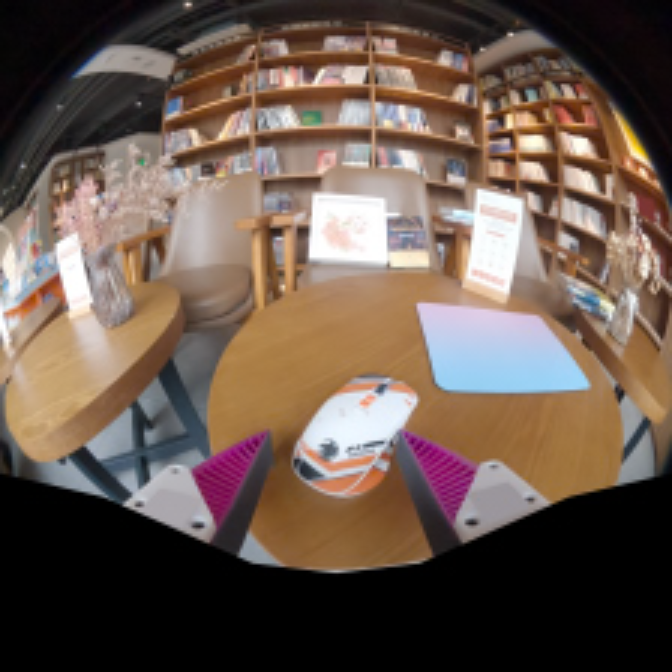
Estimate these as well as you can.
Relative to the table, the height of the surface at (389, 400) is 3.5 centimeters.
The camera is 18.6 centimeters above the table.
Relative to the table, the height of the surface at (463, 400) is 0.0 centimeters.
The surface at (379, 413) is 3.5 centimeters above the table.
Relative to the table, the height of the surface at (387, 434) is 3.0 centimeters.
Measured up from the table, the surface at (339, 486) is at 1.7 centimeters.
